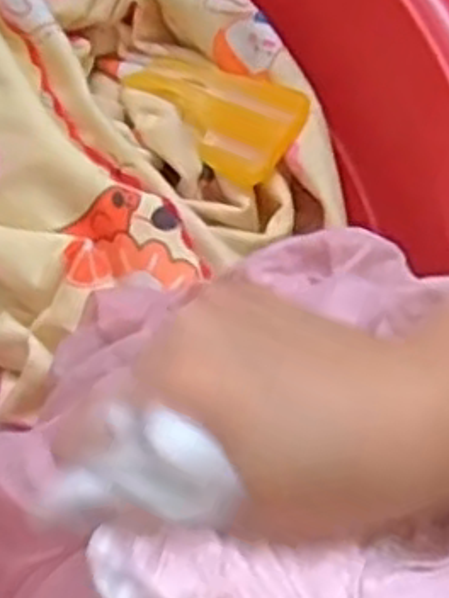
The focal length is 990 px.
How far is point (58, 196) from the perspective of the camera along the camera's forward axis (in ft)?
1.625

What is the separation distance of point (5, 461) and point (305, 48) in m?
0.290

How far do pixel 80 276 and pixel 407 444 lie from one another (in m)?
0.250

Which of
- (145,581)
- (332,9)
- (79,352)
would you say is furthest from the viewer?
(332,9)

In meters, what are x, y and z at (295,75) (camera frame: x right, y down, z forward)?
(0.038, -0.121, 0.537)

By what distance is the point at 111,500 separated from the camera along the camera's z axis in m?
0.266

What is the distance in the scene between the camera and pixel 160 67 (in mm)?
566

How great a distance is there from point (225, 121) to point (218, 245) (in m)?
0.075

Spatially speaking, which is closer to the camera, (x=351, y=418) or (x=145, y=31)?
(x=351, y=418)

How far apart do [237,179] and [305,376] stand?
27.5 cm

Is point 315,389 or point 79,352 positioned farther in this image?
point 79,352

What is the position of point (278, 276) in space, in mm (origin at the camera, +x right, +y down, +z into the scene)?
(23, -10, 433)

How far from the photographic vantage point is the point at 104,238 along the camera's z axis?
19.42 inches

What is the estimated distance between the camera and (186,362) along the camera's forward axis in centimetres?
26.4

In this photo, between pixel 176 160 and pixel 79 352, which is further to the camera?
pixel 176 160

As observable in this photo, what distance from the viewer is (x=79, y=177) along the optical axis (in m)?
0.495

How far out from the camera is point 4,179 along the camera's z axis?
1.627ft

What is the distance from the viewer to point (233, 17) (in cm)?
54.5

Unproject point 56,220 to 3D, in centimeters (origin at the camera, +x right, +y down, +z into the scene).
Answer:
(-8.6, -4.1, 49.9)

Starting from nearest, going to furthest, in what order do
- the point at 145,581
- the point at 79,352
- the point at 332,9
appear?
the point at 145,581 < the point at 79,352 < the point at 332,9

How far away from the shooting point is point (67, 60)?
51.3 cm

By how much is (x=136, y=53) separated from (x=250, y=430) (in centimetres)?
37.3
